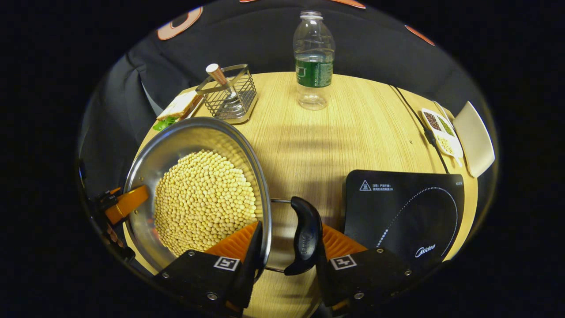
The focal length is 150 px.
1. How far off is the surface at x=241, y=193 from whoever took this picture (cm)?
17.1cm.
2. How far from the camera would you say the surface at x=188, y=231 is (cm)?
15.0cm.
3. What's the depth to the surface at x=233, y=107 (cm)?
23.9cm.
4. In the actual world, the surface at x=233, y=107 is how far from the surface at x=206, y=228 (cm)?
23.6cm.
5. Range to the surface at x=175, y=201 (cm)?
17.1cm.
